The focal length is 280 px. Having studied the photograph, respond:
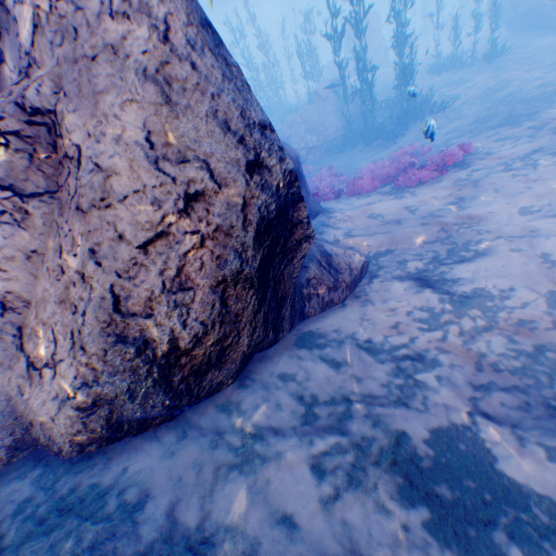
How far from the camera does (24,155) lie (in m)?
2.38

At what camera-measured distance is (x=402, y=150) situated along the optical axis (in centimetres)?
1129

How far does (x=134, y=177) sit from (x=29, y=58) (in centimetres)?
167

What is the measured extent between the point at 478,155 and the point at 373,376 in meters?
8.35

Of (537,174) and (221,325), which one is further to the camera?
(537,174)

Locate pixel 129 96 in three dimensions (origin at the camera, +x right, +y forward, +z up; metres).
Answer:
(-1.14, 2.13, 1.39)

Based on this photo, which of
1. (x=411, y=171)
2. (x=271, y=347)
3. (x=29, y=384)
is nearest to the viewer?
(x=29, y=384)

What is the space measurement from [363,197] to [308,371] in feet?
21.8

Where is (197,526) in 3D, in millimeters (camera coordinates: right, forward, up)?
(-607, 2100, -1880)

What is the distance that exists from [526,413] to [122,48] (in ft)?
16.9

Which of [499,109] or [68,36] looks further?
[499,109]

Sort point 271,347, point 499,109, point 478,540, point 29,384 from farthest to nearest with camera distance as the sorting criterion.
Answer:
1. point 499,109
2. point 271,347
3. point 29,384
4. point 478,540

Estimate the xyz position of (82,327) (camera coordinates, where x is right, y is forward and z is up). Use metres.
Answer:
(-1.56, 2.22, -0.40)

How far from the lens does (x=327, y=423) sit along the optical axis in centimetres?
282

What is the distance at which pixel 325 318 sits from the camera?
4320 millimetres

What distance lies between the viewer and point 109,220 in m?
2.15

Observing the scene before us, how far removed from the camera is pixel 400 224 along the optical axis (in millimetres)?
6547

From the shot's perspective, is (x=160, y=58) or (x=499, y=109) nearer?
(x=160, y=58)

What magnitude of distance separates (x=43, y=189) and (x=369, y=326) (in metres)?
4.17

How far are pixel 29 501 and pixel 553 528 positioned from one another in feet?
14.3

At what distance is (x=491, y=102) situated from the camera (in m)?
11.6

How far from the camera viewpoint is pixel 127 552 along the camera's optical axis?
2.02 metres

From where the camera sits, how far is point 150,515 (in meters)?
2.18
